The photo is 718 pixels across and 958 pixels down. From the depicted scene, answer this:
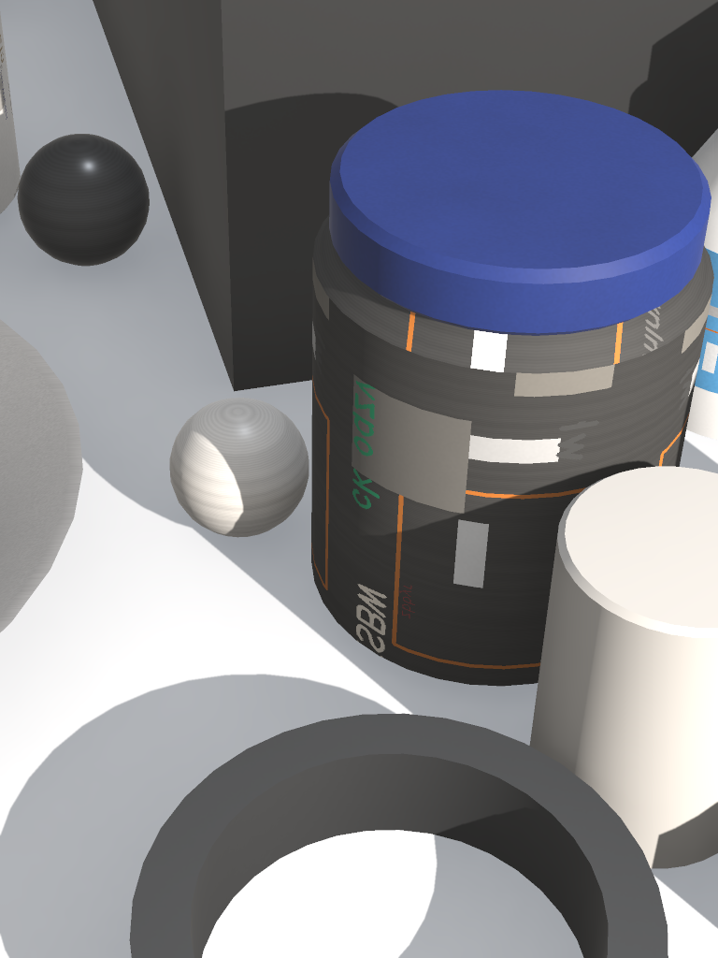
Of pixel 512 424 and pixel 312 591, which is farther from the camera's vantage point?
pixel 312 591

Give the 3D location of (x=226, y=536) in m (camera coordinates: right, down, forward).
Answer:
(-0.033, 0.015, 0.413)

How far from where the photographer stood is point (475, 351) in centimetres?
31.3

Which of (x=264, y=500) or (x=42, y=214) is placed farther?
(x=42, y=214)

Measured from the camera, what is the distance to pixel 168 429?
0.446m

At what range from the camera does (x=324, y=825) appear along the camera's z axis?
0.338 metres

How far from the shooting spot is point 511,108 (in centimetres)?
35.4

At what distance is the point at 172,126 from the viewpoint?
49.8 cm

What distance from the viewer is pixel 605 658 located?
11.99 inches

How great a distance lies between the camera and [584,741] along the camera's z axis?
321 millimetres

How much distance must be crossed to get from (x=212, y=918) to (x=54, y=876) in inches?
1.39

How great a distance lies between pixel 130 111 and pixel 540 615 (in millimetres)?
310

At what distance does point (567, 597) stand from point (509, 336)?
0.051m

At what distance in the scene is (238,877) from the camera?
32.7 cm

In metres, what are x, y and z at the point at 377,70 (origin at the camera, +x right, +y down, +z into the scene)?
(0.005, -0.102, 0.410)

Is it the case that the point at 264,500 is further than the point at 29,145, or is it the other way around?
the point at 29,145

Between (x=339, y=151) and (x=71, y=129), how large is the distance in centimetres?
26.3
